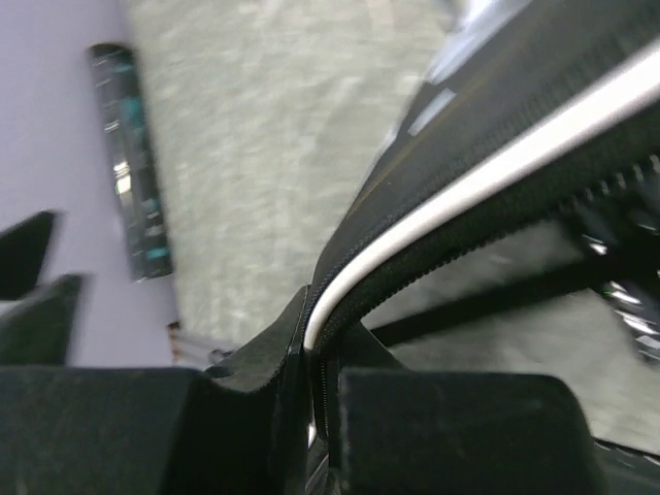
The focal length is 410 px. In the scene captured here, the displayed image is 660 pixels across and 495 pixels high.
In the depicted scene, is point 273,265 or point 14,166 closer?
point 273,265

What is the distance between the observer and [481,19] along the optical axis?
299mm

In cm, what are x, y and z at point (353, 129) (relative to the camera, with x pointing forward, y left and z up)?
(39.7, -1.5, 11.4)

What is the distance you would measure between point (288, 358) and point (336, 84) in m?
0.37

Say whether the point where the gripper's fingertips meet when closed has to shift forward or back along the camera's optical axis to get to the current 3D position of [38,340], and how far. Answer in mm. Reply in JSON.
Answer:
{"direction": "forward", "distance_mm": 78}

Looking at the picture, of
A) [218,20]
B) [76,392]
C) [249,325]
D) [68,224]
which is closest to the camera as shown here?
[76,392]

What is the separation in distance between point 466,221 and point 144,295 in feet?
2.56

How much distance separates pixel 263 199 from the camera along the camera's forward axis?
51.1cm

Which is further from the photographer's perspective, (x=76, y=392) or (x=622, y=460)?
(x=622, y=460)

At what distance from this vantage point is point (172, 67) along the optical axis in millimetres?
608

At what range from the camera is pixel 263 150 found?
49.5cm

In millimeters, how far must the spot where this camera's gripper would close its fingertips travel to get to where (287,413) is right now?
86

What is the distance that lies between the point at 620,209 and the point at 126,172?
2.246ft

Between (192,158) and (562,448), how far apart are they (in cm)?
64.7

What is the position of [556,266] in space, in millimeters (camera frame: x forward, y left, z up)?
(292, -159, -15)

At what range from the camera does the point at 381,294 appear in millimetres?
76

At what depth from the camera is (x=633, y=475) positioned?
0.28 metres

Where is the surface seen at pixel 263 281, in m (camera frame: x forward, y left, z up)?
(0.541, 0.100, -0.048)

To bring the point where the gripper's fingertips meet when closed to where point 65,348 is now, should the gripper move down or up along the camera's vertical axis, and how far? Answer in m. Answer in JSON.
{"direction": "down", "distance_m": 0.043}

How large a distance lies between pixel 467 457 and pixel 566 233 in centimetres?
29.8

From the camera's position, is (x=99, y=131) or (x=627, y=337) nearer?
(x=627, y=337)

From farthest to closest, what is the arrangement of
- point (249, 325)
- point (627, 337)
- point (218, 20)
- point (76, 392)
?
1. point (249, 325)
2. point (218, 20)
3. point (627, 337)
4. point (76, 392)

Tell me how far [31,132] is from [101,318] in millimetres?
315

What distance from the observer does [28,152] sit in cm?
61.6

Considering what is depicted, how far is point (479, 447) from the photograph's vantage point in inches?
1.15

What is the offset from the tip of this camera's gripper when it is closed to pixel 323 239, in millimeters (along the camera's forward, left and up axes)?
(302, 11, 25)

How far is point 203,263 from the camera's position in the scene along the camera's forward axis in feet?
2.10
